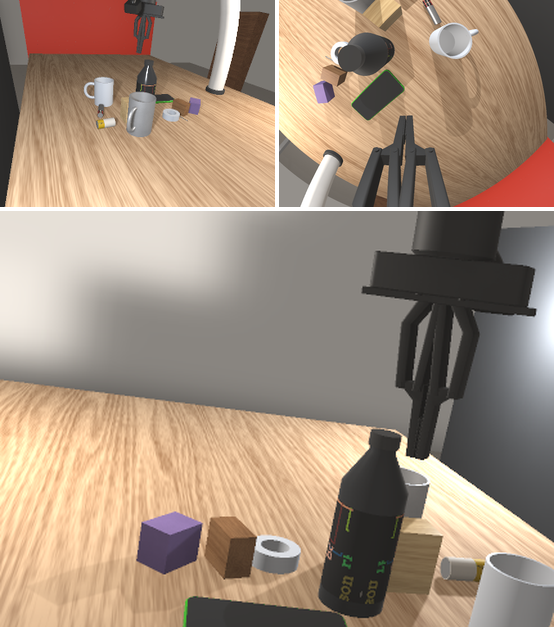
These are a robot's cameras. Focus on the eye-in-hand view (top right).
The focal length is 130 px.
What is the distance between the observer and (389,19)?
20.6 centimetres

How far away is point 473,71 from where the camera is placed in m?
0.313

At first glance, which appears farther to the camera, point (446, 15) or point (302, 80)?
point (302, 80)

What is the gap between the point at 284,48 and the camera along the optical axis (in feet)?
0.748

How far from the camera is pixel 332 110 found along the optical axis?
0.337 meters

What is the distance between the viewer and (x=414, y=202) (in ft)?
2.083

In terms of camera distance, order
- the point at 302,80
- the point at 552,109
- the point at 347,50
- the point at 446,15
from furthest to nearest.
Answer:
the point at 552,109
the point at 302,80
the point at 446,15
the point at 347,50

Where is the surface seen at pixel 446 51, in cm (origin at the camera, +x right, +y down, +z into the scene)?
(7.1, -12.5, 28.5)

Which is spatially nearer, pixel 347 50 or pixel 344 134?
pixel 347 50

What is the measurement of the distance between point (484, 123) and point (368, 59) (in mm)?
406

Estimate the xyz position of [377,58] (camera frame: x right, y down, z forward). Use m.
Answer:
(-0.052, -0.060, 0.158)

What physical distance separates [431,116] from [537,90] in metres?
0.460

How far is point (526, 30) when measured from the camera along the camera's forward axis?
0.352m

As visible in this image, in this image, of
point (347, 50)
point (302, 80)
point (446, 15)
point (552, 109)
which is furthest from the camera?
point (552, 109)

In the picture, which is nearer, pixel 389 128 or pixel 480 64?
pixel 480 64

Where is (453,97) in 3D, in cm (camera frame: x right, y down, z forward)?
(10.3, -1.8, 34.2)

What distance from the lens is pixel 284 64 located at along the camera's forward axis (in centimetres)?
25.0

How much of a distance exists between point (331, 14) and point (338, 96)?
23.0 cm

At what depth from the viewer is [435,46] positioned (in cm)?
22.2

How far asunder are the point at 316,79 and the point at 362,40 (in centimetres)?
26.8

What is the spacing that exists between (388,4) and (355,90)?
23.0 centimetres

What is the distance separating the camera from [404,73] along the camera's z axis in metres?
0.306

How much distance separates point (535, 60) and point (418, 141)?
0.516 metres
